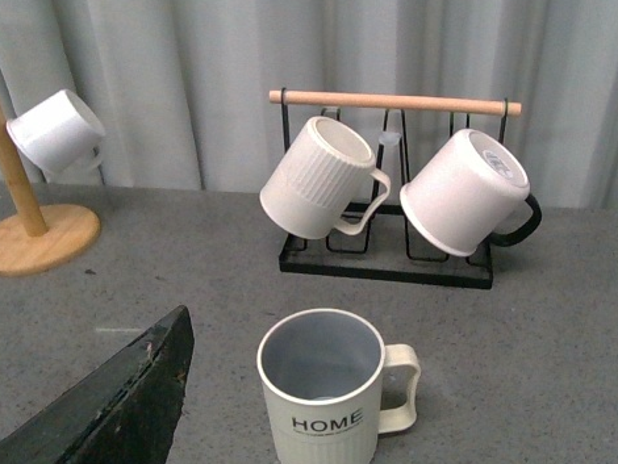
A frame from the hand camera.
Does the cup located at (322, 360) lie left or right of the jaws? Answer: left
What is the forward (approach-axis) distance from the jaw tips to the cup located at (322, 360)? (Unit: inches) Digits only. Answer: 8.2
